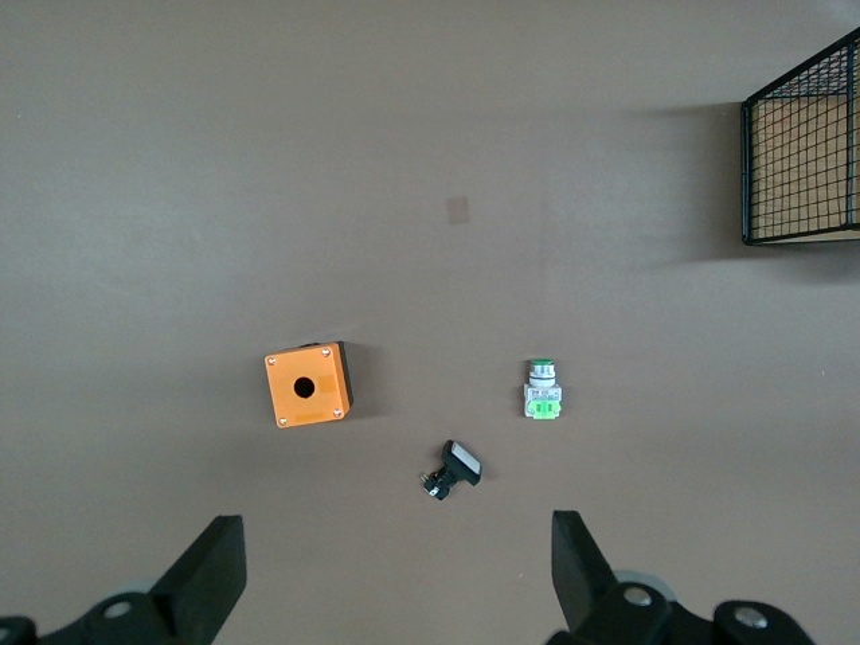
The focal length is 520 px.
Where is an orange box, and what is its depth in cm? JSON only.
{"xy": [309, 376], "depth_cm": 53.4}
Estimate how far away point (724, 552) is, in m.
0.61
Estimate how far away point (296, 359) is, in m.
0.53
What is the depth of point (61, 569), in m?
0.62
